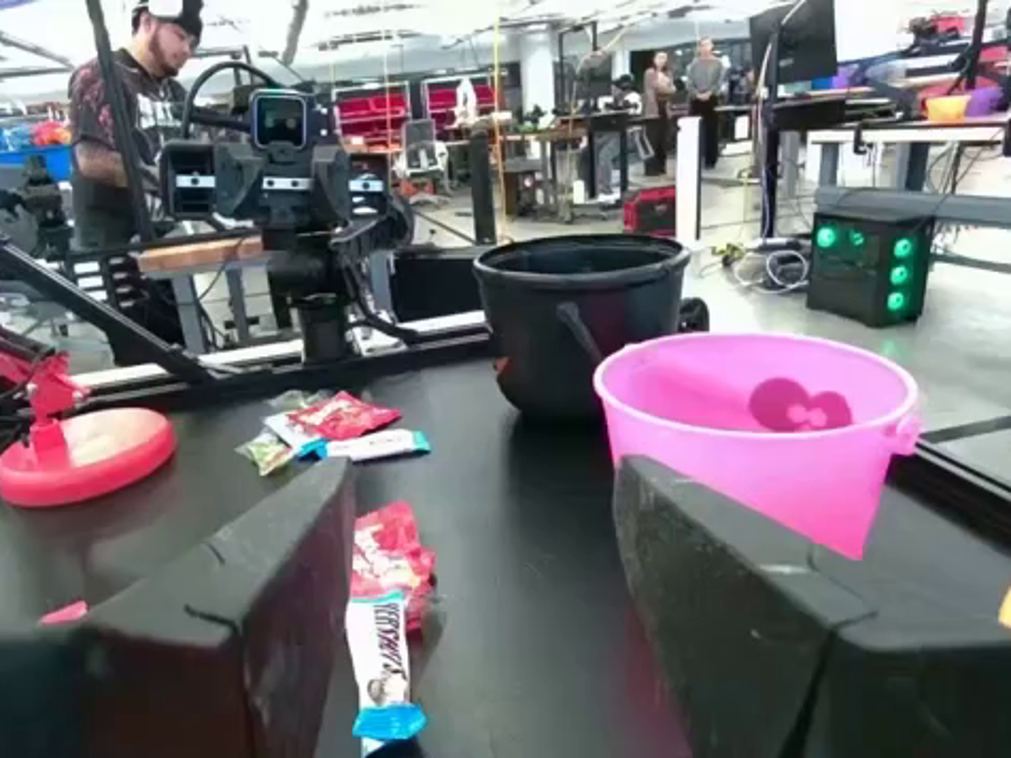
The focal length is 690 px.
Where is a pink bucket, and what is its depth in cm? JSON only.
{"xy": [772, 415], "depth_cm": 40.5}
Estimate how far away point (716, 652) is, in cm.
7.9
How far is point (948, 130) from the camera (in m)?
2.860
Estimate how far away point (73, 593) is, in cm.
43.4
